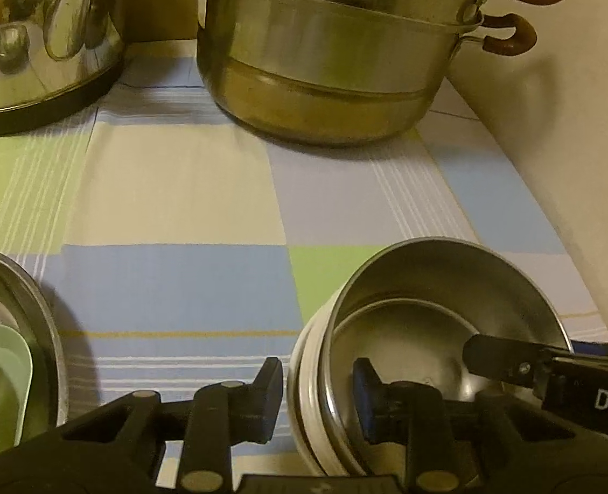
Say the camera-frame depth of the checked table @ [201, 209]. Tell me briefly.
About 30.7 cm.
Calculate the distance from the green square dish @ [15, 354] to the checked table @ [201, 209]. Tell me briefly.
17.6 cm
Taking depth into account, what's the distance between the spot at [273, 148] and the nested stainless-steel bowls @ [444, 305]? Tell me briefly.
Looks like 23.5 cm.
